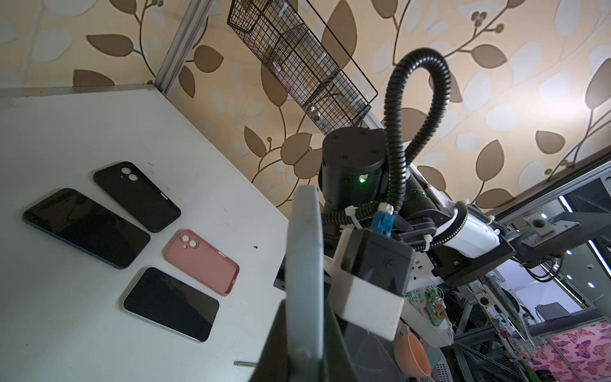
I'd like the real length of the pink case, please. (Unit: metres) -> 0.149m.
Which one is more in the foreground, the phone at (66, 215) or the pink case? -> The phone.
